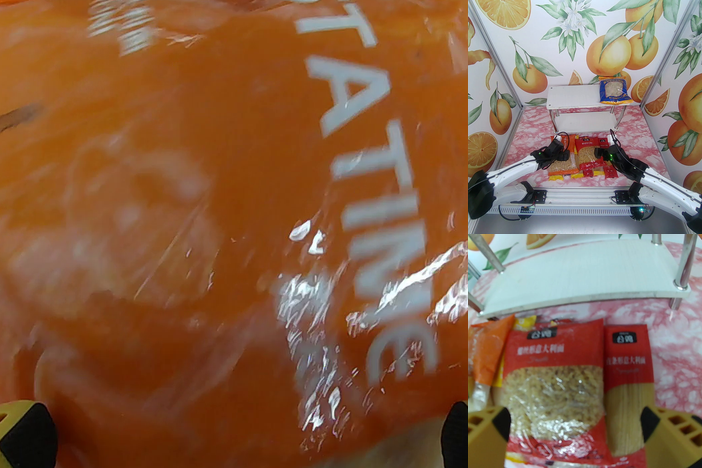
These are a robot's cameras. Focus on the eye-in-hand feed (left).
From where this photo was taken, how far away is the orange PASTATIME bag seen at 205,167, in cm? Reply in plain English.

In camera coordinates, the orange PASTATIME bag seen at 205,167 has a depth of 8.6 centimetres.

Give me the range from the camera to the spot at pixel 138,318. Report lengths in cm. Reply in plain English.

In camera coordinates, the spot at pixel 138,318 has a depth of 8.8 centimetres.

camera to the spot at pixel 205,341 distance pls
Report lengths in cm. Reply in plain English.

The distance between the lens and the spot at pixel 205,341 is 8.6 centimetres.

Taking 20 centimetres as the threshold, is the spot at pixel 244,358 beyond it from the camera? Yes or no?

no

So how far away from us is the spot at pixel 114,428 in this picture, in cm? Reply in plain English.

Looking through the camera, the spot at pixel 114,428 is about 9.0 centimetres away.

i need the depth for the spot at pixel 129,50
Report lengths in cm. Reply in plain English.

The camera is separated from the spot at pixel 129,50 by 8.9 centimetres.

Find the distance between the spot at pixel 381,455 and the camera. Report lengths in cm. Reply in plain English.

The z-distance from the camera to the spot at pixel 381,455 is 8.8 centimetres.

